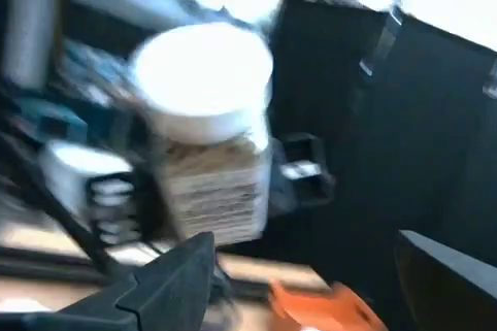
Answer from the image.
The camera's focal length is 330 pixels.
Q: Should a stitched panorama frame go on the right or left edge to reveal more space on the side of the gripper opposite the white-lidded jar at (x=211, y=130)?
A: right
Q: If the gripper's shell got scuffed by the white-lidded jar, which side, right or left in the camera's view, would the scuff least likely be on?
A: right
